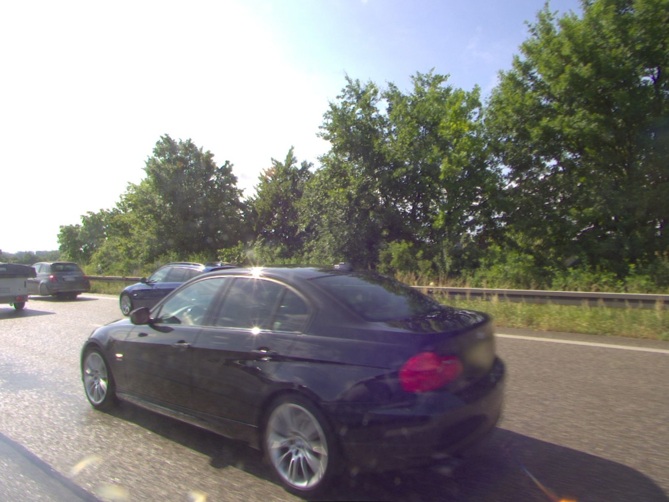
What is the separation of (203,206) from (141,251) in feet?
17.4

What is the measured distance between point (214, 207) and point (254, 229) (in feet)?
10.4

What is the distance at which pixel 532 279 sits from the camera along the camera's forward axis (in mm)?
12551

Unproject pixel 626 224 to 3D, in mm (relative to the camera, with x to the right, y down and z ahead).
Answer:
(8358, -735, 11522)

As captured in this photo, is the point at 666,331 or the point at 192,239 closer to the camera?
the point at 666,331

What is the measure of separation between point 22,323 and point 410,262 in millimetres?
11476

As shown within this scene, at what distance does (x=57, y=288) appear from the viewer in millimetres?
15804

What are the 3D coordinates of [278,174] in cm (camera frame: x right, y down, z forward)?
(-319, -416, 2355)

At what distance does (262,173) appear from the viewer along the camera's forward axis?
25459mm

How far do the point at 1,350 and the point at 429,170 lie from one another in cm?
1376

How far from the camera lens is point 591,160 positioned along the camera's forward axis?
12.0 m

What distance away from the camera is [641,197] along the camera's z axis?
11.2 meters

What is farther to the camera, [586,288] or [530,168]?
[530,168]

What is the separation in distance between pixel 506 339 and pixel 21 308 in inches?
599

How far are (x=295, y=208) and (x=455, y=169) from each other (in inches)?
404

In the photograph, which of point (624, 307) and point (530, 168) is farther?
point (530, 168)

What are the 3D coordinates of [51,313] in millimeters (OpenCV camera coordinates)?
(-7922, 1689, 11706)

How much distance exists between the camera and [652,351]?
6.58 metres

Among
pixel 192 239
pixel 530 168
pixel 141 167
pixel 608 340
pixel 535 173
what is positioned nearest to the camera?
pixel 608 340

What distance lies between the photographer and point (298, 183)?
24776 mm

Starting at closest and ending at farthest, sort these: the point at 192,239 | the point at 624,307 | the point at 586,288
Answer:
the point at 624,307 → the point at 586,288 → the point at 192,239

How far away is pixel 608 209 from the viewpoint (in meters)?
11.7

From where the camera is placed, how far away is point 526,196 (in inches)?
538
